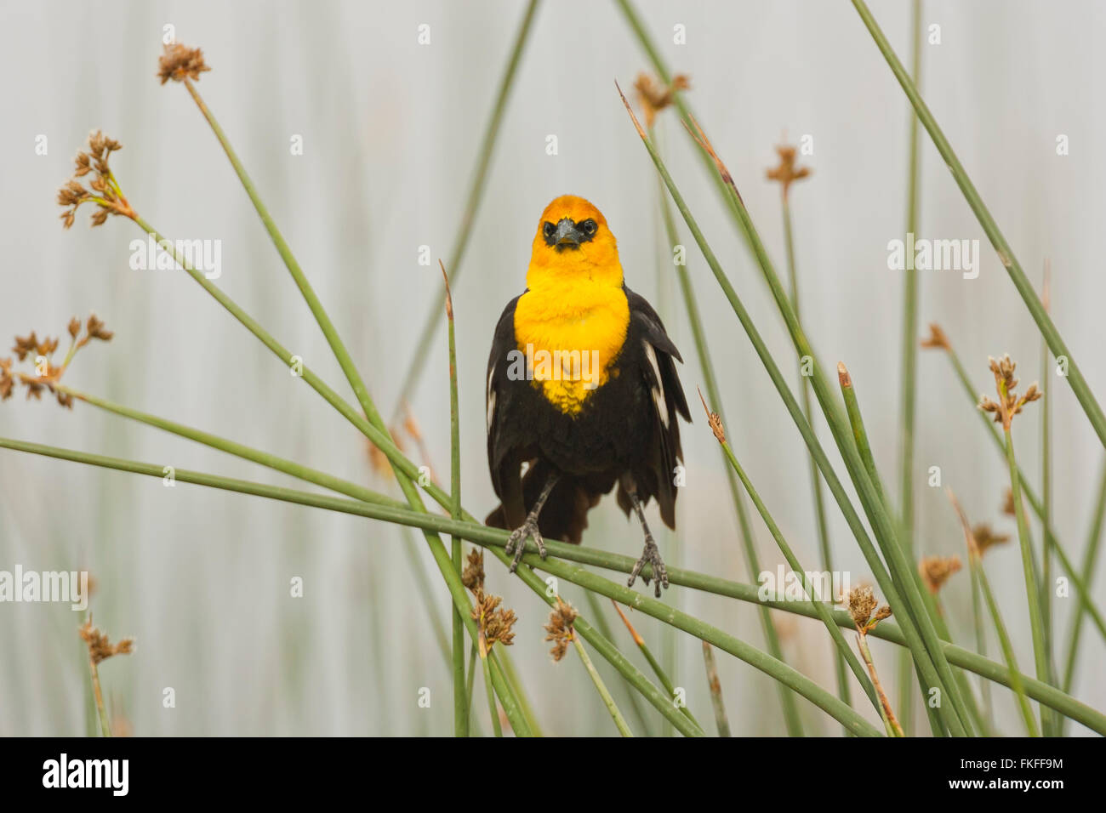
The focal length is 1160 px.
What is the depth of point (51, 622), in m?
0.680
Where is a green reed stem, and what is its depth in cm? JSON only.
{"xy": [321, 322], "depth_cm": 46.2}
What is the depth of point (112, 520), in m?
0.697
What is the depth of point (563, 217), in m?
0.607
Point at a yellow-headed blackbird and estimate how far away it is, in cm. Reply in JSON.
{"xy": [579, 390], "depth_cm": 61.1}
